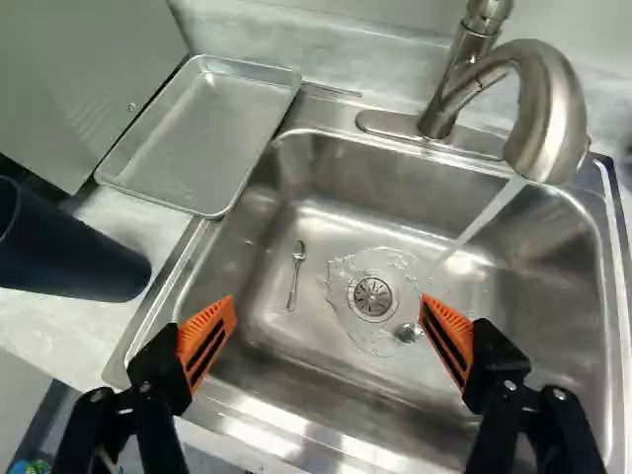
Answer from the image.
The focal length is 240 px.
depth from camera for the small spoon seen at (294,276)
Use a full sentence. The depth at the small spoon seen at (294,276) is 21.1 inches.
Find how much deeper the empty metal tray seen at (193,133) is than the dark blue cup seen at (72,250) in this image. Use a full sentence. From the camera, the empty metal tray seen at (193,133) is more distant than the dark blue cup seen at (72,250) by 7.9 inches.
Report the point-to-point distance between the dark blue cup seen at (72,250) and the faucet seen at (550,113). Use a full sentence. The real-world distance between the dark blue cup seen at (72,250) and the faucet seen at (550,113) is approximately 15.9 inches.
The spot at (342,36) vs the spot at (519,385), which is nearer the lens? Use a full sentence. In the comparison between the spot at (342,36) and the spot at (519,385), the closer to the camera is the spot at (519,385).
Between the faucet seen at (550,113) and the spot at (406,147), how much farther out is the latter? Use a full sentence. The depth gap between the faucet seen at (550,113) and the farther spot at (406,147) is 9.3 inches.
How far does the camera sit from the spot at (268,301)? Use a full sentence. From the lens, the spot at (268,301) is about 20.2 inches away.
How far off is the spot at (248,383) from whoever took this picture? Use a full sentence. The spot at (248,383) has a depth from the camera of 11.5 inches.
